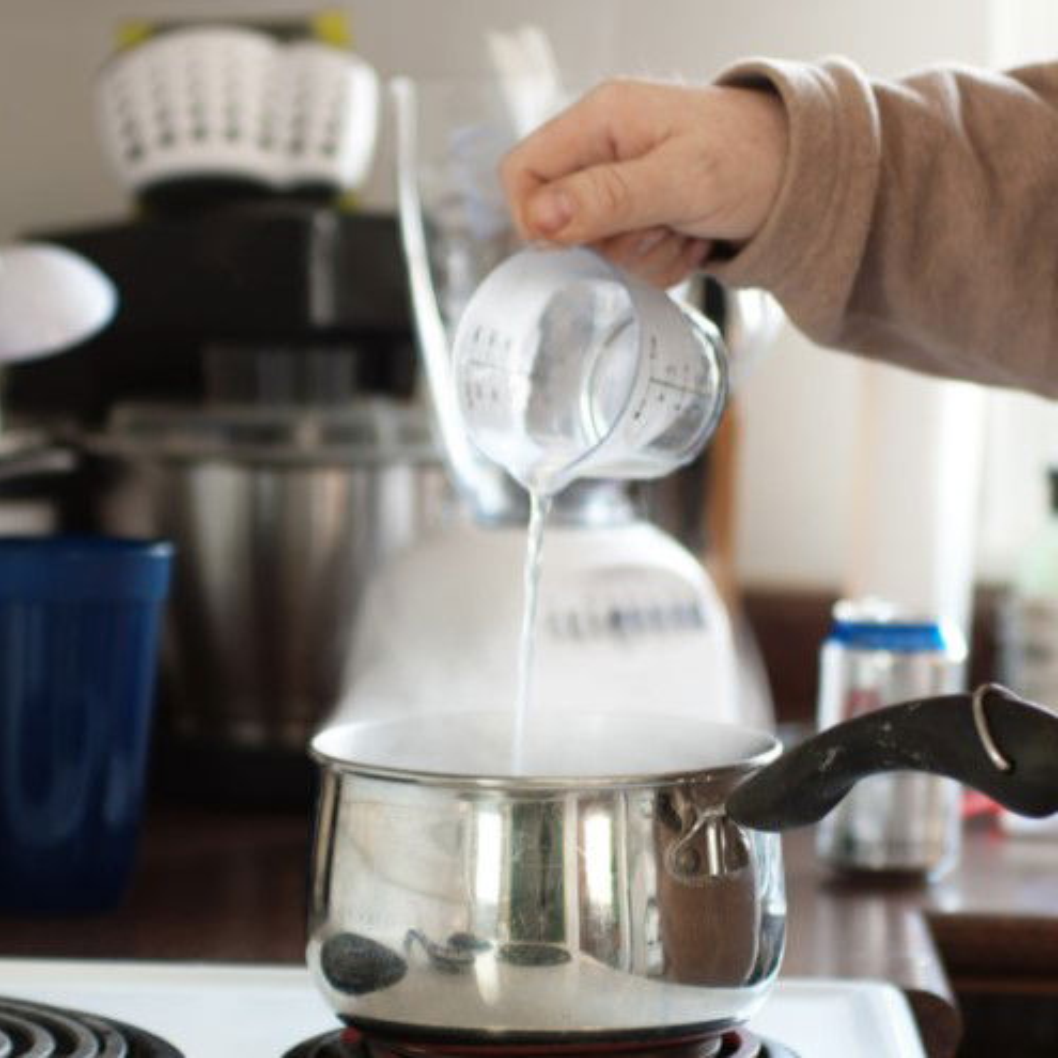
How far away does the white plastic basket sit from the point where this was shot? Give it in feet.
6.2

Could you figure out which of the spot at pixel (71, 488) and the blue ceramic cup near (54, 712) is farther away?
spot at pixel (71, 488)

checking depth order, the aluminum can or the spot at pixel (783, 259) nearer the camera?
spot at pixel (783, 259)

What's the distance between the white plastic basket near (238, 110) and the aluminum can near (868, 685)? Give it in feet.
1.6

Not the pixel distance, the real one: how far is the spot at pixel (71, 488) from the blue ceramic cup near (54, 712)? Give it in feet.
1.5

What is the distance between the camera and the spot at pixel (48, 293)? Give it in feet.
5.5

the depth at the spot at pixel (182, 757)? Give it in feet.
6.0

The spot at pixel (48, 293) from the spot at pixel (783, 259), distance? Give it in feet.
1.4

